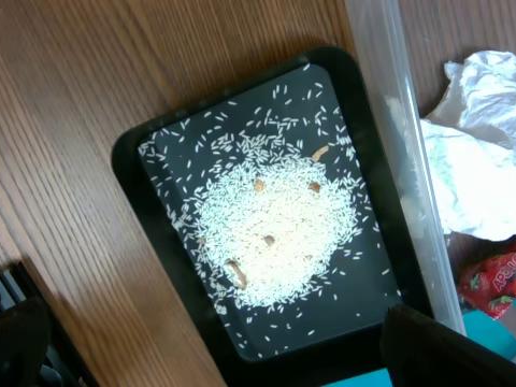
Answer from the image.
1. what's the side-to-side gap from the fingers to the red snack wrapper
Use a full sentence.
To line the gripper up with the red snack wrapper, it needs to move 22.3 centimetres to the right.
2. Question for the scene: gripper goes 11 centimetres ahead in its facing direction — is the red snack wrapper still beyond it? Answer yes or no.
Yes
